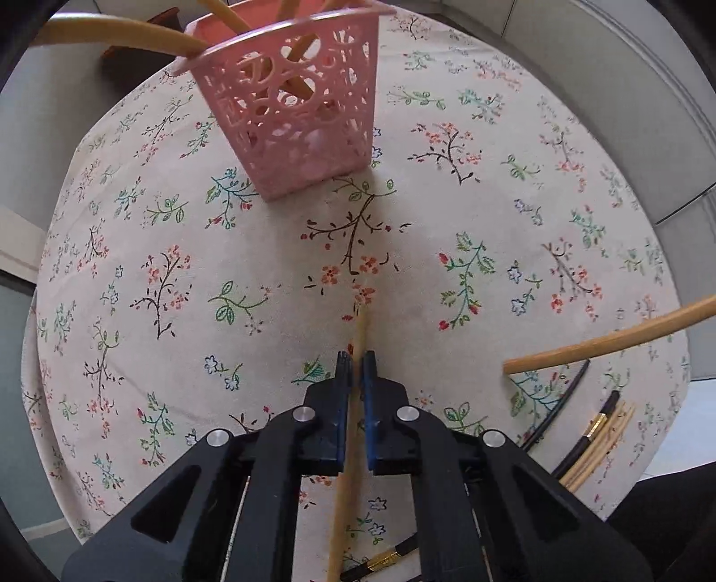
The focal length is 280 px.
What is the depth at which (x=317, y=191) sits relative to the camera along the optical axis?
150mm

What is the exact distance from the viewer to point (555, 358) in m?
0.091

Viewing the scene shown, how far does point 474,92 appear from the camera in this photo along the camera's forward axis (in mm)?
175

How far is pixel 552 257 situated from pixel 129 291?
27.3cm

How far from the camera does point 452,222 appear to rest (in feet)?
0.474

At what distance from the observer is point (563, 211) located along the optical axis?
0.148 metres

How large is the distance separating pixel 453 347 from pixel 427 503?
91 millimetres

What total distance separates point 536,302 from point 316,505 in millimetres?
162

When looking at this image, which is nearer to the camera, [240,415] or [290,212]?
[240,415]

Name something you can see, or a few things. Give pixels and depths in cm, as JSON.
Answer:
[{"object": "single pale bamboo chopstick", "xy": [354, 439], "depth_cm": 11.9}, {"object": "floral-clothed table", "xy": [470, 188], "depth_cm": 15.0}]

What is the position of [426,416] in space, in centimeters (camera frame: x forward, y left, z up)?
(7.7, -2.1, -3.8)

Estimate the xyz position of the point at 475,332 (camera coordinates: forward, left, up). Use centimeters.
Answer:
(13.0, -5.9, -2.0)

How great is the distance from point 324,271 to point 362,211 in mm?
40

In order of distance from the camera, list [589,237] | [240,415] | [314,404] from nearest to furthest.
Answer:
[314,404]
[240,415]
[589,237]

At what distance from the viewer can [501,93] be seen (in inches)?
6.97

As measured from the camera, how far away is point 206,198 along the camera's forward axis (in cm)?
15.0

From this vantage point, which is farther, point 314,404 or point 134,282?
point 134,282

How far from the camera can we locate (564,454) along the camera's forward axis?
0.365 ft
